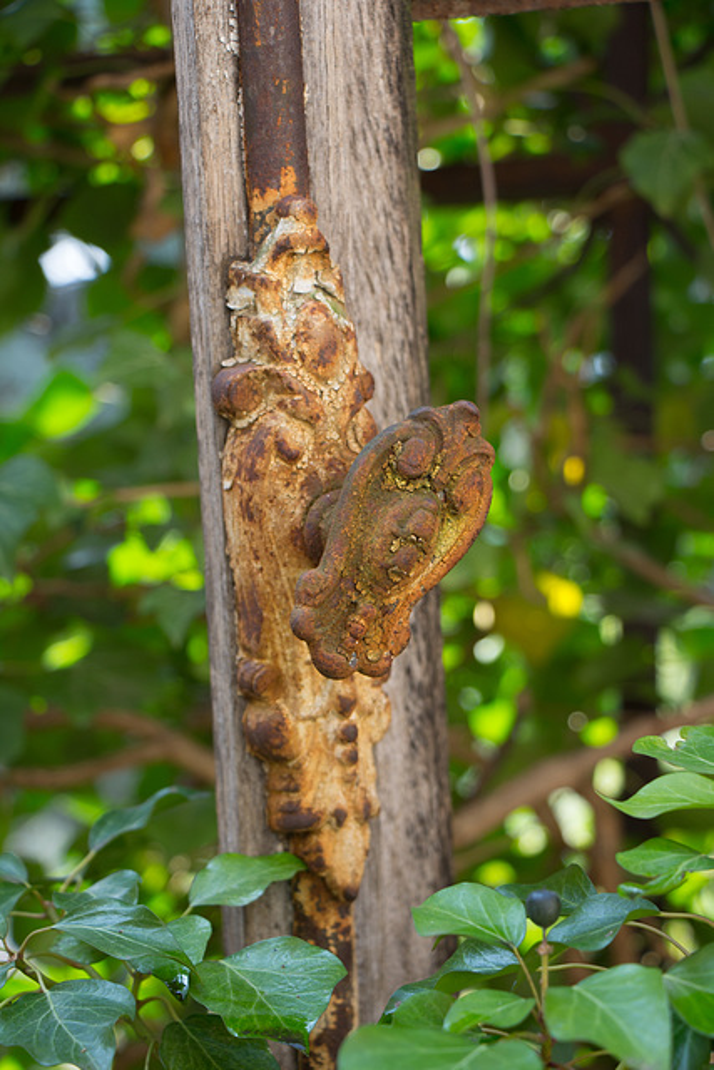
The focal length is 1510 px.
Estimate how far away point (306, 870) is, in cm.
40.9
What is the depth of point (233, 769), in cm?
41.4
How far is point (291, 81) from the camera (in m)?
0.395
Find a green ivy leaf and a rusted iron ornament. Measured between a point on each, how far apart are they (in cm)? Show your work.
Green ivy leaf: pixel (270, 988), depth: about 35.6 cm
Rusted iron ornament: pixel (330, 537), depth: about 35.9 cm
Offset across the image: about 10.7 cm
Depth offset = 35.9 - 35.6 = 0.3 cm
Straight-line distance = sqrt(offset across the image^2 + depth offset^2) = sqrt(10.7^2 + 0.3^2) = 10.7 cm
